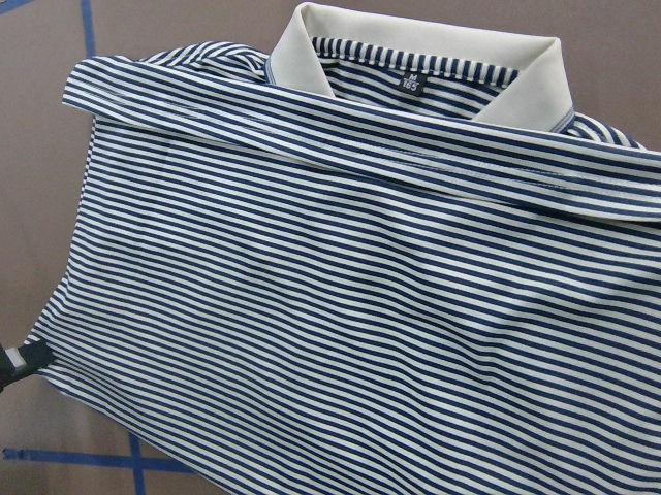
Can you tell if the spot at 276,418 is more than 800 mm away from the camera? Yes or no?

no

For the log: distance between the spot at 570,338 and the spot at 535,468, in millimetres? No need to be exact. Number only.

92

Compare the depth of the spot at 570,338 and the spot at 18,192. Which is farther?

spot at 18,192

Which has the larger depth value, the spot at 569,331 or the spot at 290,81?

spot at 290,81

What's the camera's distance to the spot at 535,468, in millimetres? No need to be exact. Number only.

320

